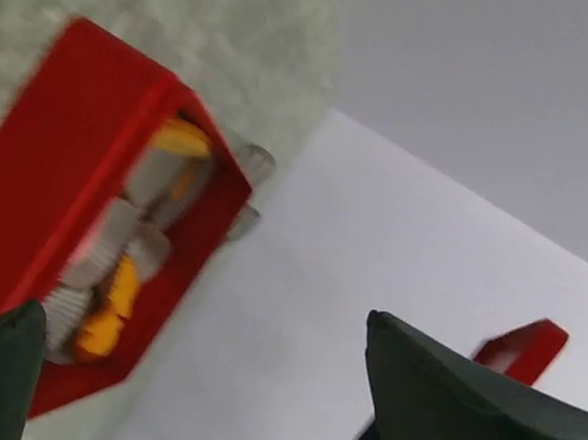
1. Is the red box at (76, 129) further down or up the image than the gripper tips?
up
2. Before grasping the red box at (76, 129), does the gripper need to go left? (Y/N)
Y
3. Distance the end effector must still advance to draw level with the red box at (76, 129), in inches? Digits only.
4.5
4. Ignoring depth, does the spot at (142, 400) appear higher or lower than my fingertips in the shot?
lower
